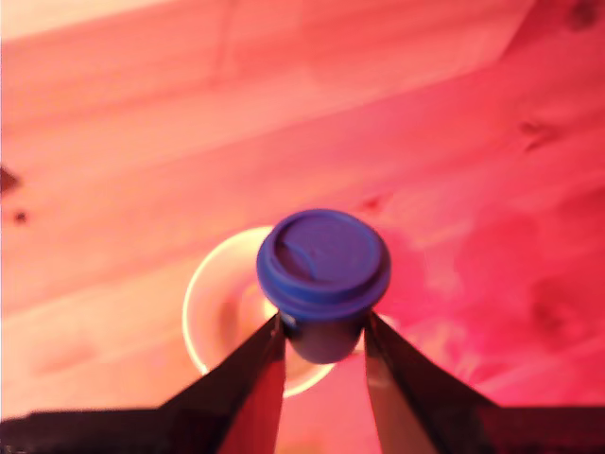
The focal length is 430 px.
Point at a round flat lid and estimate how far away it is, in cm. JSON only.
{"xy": [322, 280], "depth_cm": 9.0}
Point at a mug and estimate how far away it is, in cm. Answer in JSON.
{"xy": [200, 313], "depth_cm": 21.4}
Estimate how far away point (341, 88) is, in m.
0.326
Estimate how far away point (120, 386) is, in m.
0.261
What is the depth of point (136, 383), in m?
0.262
